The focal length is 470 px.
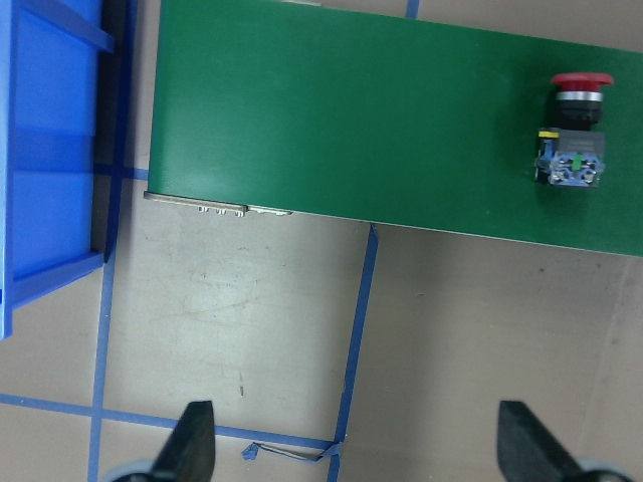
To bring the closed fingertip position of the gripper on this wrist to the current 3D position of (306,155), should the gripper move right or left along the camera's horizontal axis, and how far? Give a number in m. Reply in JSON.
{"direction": "left", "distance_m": 0.025}

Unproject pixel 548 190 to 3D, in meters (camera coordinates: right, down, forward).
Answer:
(0.170, -0.040, 0.354)

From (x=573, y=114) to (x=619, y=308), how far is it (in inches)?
8.41

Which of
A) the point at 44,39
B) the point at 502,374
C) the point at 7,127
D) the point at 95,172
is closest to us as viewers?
the point at 7,127

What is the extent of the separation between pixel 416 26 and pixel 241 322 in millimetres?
293

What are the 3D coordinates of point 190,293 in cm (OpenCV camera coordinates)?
(-12.6, 4.8, 43.8)

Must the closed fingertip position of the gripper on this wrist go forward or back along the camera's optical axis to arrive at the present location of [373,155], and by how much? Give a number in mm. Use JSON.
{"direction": "forward", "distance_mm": 190}

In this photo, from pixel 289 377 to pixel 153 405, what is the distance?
5.39 inches

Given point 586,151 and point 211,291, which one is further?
point 211,291

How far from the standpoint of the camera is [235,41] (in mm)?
338

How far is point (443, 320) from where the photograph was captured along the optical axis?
1.449ft

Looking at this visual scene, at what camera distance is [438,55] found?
0.34 metres

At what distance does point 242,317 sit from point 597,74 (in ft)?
1.14

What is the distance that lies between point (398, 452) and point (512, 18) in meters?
0.42

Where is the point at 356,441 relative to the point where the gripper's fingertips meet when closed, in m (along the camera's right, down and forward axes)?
(0.019, 0.139, 0.300)

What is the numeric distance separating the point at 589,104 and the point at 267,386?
0.36 meters

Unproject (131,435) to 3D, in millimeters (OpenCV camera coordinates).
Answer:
(-190, 190, 459)

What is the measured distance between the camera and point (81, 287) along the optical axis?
0.44 meters

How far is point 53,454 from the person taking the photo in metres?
0.46

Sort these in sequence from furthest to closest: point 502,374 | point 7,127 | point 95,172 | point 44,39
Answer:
point 502,374 > point 95,172 > point 44,39 > point 7,127

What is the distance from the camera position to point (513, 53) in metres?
0.34

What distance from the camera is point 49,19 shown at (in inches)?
12.20

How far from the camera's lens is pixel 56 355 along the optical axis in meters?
0.45

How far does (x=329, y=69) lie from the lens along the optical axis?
1.122 ft

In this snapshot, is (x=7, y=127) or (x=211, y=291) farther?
(x=211, y=291)

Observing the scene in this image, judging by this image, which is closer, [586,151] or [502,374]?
[586,151]

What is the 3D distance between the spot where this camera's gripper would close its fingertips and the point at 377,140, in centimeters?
23.3
